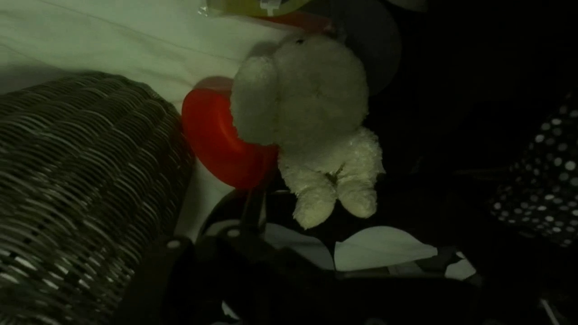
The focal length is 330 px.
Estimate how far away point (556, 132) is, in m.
0.184
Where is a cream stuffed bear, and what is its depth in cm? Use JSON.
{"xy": [300, 87], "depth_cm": 27.2}
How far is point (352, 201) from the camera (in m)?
0.318
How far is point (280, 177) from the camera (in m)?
0.366
